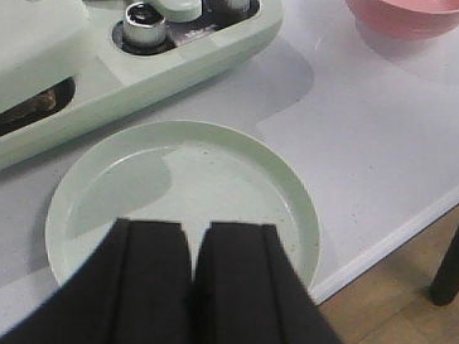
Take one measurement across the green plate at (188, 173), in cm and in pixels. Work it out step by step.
Real span ≈ 18.3 cm
Edge pixels: (51, 202), (312, 203)
Apparent span = √((312 − 51)² + (203 − 202)²) = 261 px
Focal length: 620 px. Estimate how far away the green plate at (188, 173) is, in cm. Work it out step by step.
Distance from the camera = focal length × real span / apparent span = 620 × 18.3 / 261 = 43.5 cm
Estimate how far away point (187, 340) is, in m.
0.08
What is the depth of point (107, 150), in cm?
46.4
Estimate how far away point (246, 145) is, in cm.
47.6
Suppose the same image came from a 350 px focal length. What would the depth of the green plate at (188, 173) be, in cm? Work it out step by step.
Distance from the camera = focal length × real span / apparent span = 350 × 18.3 / 261 = 24.5 cm
